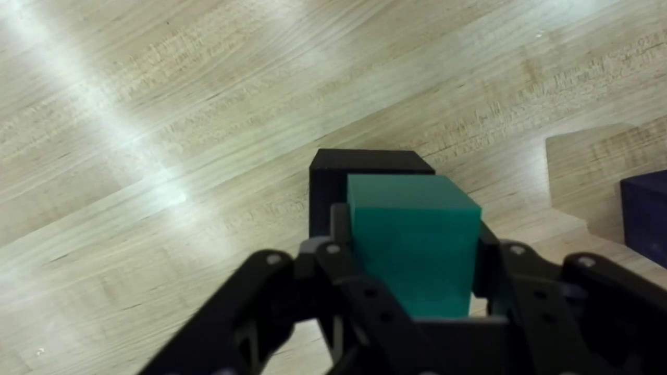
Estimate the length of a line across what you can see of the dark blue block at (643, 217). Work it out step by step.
Actual span ≈ 5.3 cm
Edges: (643, 174), (643, 255)
Span in the image = 255 - 174 = 81 px
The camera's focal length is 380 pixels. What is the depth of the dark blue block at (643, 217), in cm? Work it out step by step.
Distance = focal length * actual span / span in the image = 380 * 5.3 / 81 = 24.9 cm
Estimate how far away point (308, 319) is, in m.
0.119
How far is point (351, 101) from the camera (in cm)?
25.7
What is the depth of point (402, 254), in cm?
14.0
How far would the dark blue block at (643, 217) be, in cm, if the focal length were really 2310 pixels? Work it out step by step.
Distance = focal length * actual span / span in the image = 2310 * 5.3 / 81 = 151.1 cm
